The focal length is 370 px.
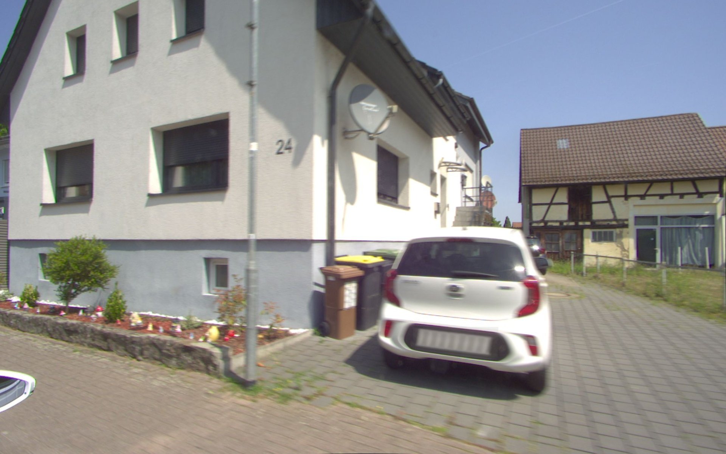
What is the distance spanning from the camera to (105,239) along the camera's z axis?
24.6ft

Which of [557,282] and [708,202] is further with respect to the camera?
[708,202]

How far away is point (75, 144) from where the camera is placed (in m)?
8.14

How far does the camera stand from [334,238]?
18.0 feet

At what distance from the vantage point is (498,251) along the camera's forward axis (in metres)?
3.39

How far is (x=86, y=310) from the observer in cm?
638

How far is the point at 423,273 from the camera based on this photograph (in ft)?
11.3

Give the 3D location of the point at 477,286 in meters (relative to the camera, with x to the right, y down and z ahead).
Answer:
(1.00, 0.45, 3.28)

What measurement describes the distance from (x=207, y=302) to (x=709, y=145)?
25.4m

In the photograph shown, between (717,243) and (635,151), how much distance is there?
5897mm

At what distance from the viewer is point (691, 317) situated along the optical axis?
6.65m

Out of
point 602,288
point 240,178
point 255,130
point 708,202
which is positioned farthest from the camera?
point 708,202

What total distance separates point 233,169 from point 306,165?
4.65 ft

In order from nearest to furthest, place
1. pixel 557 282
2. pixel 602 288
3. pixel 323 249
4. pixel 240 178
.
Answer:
pixel 323 249, pixel 240 178, pixel 602 288, pixel 557 282

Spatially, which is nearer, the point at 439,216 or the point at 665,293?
the point at 665,293

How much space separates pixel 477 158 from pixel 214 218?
15.3m

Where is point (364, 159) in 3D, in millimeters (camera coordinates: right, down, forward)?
(13, -1293, 6677)

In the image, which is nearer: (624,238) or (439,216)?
(439,216)

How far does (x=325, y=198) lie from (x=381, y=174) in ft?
9.71

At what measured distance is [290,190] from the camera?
5457 mm

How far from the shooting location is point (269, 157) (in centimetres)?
563

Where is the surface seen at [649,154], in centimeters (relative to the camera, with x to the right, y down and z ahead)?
(1558, -414, 2022)

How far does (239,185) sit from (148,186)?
2286mm
